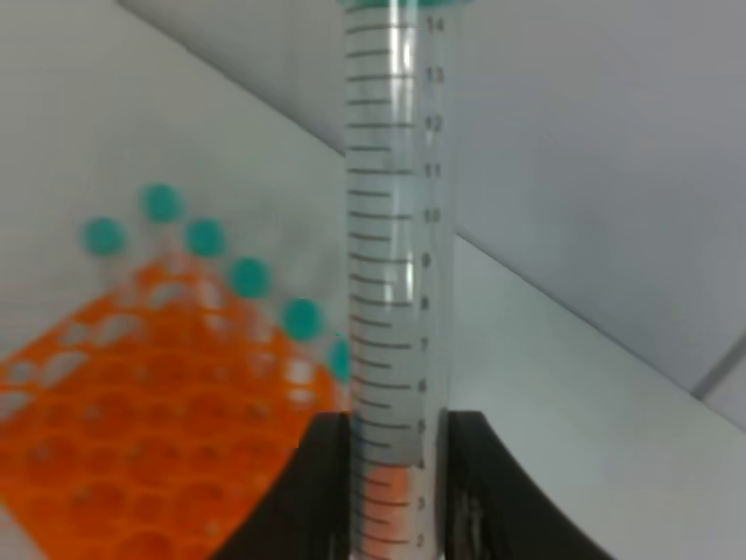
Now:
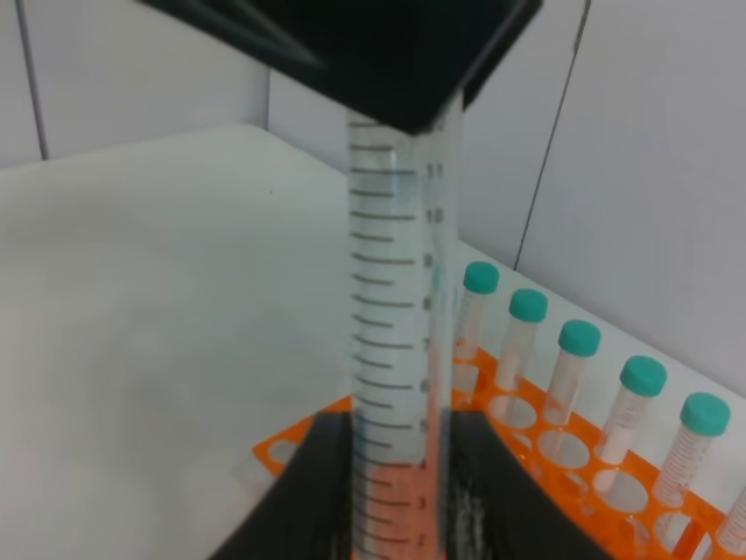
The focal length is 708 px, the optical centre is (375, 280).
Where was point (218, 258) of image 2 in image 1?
out of view
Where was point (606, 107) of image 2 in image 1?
out of view
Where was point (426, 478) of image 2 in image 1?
moved
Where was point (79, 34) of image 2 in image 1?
out of view
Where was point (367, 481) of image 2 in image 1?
moved
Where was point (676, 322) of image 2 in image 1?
[440, 171]
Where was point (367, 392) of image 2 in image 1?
moved
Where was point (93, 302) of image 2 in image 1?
out of view
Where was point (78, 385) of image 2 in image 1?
out of view
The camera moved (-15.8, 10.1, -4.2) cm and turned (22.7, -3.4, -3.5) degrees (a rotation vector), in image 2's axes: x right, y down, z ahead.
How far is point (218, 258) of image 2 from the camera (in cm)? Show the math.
Match in image 1: out of view, so can't triangulate
Estimated depth: about 62.1 cm
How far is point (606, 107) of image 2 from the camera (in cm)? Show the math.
Match in image 1: out of view, so can't triangulate
Estimated depth: about 55.2 cm
